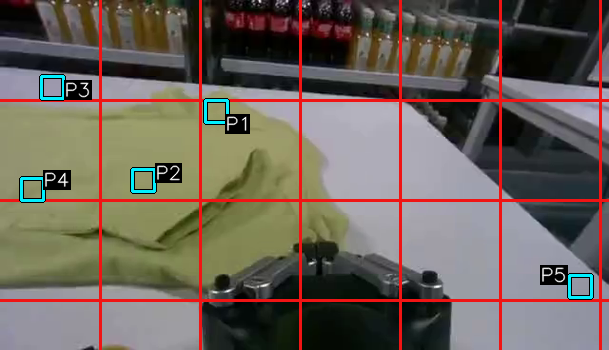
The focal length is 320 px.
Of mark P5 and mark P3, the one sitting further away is mark P3.
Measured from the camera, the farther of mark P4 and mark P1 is mark P1.
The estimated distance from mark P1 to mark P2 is eight inches.
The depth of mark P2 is twelve inches.
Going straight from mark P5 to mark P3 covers twenty-nine inches.
